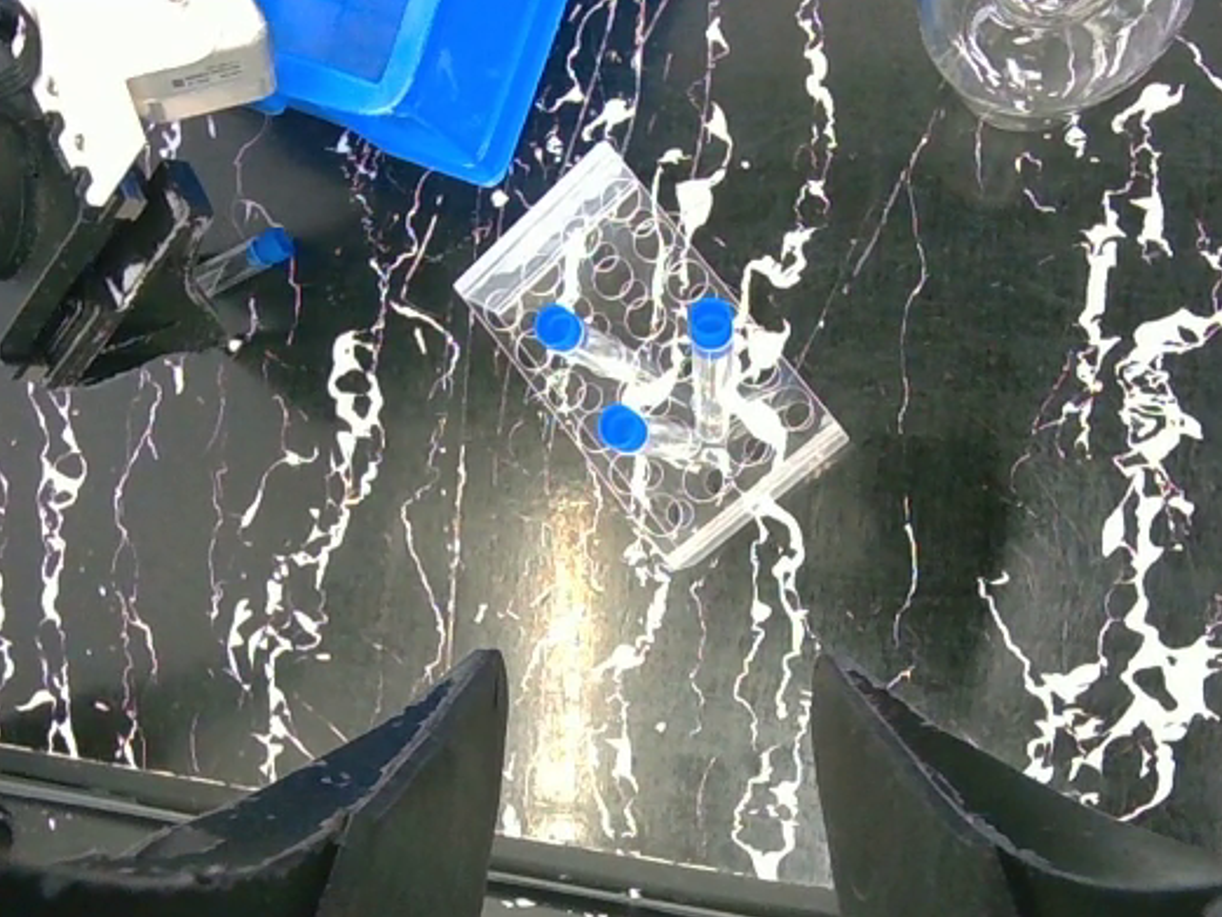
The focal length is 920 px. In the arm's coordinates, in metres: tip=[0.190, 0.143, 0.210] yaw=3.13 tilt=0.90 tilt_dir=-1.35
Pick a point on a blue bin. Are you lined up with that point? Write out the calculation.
Blue bin: at (421, 66)
Where the gripper would land if it went straight down: (817, 603)
Error right in the picture ≈ -0.111 m
Error up in the picture ≈ 0.174 m
Picture right, in the arm's axes = (cos(yaw), sin(yaw)) = (cos(3.13), sin(3.13)) = (-1.000, 0.012)
Picture up, in the arm's axes = (-sin(yaw), cos(yaw)) = (-0.012, -1.000)
Move = error right × picture right + error up × picture up = -0.111 × (-1.000, 0.012) + 0.174 × (-0.012, -1.000) = (0.109, -0.175) m
Target = tip + move = (0.190, 0.143) + (0.109, -0.175) = (0.299, -0.032) m
Distance to move = √(0.109² + (-0.175)²) = 0.206 m
Lined up (within 0.02 m)? 0.206 ≥ 0.02, so no
